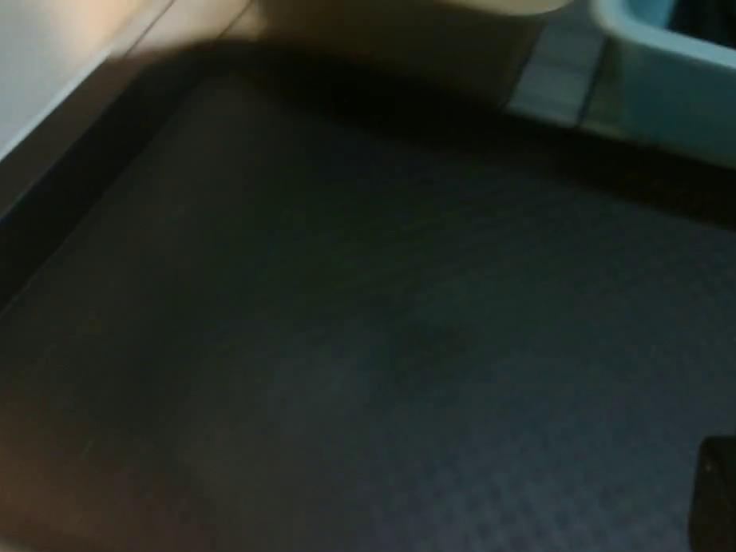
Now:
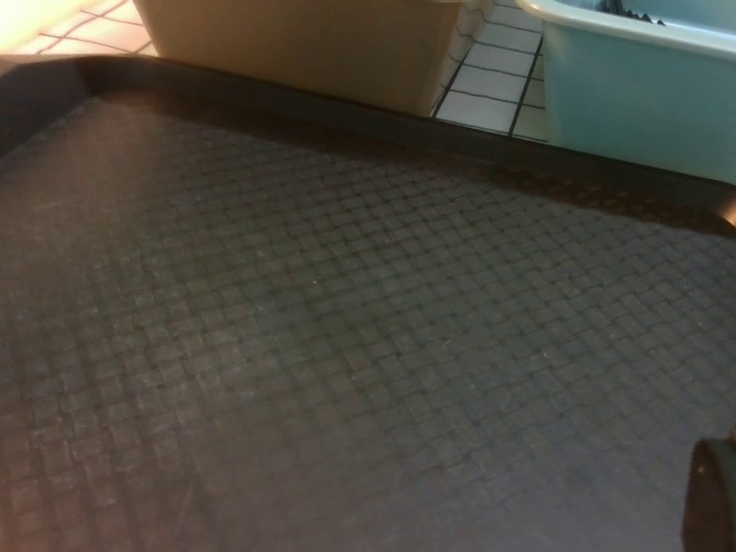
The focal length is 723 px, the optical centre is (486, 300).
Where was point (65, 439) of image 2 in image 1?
[215, 439]
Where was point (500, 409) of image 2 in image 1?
[551, 421]
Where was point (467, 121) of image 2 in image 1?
[539, 100]
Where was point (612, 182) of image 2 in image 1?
[672, 178]
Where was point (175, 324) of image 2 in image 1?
[289, 334]
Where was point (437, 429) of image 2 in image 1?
[498, 438]
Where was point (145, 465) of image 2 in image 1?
[276, 463]
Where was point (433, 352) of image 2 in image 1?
[498, 364]
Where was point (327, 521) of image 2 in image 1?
[412, 516]
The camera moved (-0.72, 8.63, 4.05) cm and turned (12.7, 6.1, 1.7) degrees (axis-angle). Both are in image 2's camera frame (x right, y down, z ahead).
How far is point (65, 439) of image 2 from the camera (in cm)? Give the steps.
Match in image 1: (215, 439)
Lens distortion: small
Without the rotation = (215, 439) rotated by (-12.7, -6.1, -1.7) degrees = (106, 638)
Disparity in y = 638 − 439 = 199 px
Pixels from centre = 638 − 300 = 338 px
Depth = (focal length × move down − pixels from centre × move ahead) / disparity = (723 × 8.63 − 338 × 4.05) / 199 = (6239.49 − 1368.9) / 199 = 4870.59 / 199 = 24.5 cm
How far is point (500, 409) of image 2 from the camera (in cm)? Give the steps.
Match in image 1: (551, 421)
Lens distortion: small
Without the rotation = (551, 421) rotated by (-12.7, -6.1, -1.7) degrees = (481, 593)
Disparity in y = 593 − 409 = 184 px
Pixels from centre = 593 − 300 = 293 px
Depth = (focal length × move down − pixels from centre × move ahead) / disparity = (723 × 8.63 − 293 × 4.05) / 184 = (6239.49 − 1186.65) / 184 = 5052.84 / 184 = 27.5 cm
